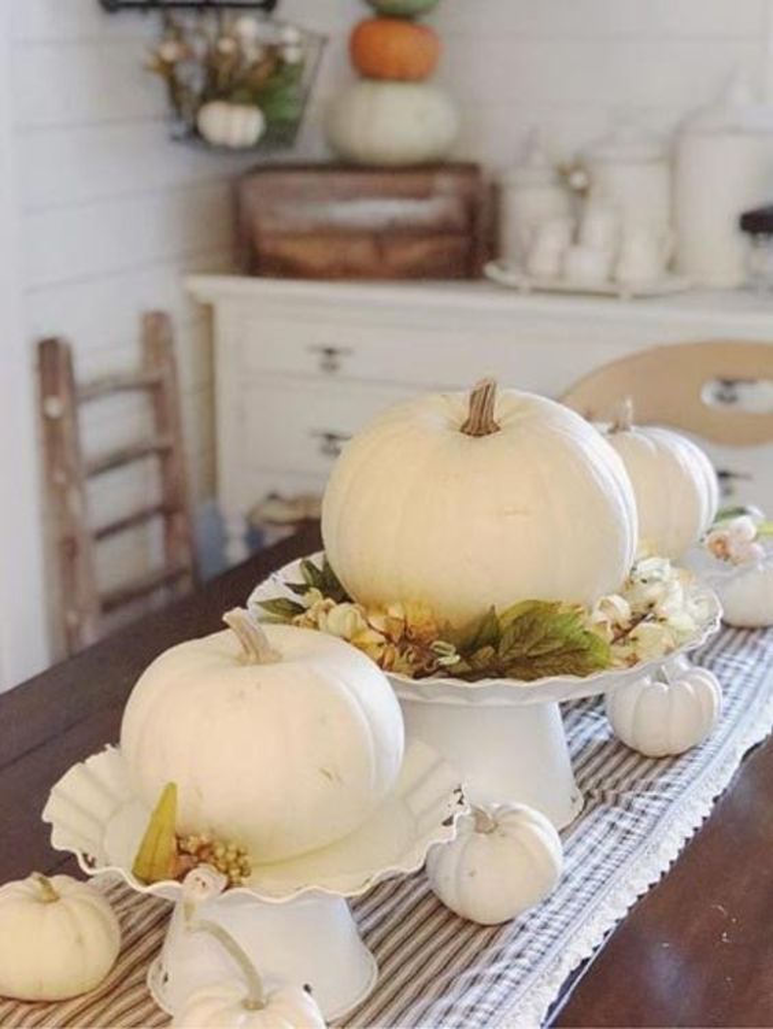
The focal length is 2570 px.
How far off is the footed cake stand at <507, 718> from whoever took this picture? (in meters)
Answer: 1.94 metres from the camera.
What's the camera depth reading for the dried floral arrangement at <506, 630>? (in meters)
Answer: It's 1.88 metres away.
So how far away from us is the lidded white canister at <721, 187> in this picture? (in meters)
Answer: Depth: 3.18 metres.
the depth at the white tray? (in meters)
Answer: Roughly 3.12 metres.
